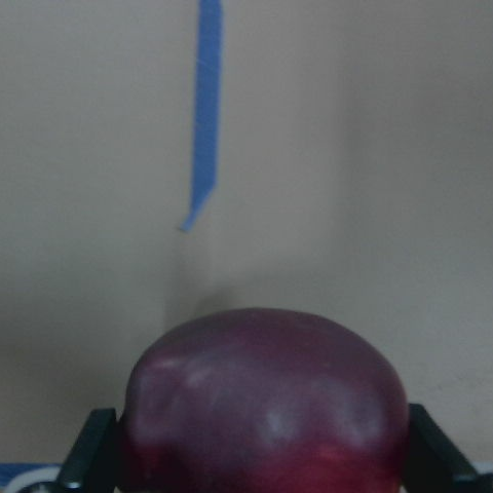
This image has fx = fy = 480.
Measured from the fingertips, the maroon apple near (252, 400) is 3.1 cm away.
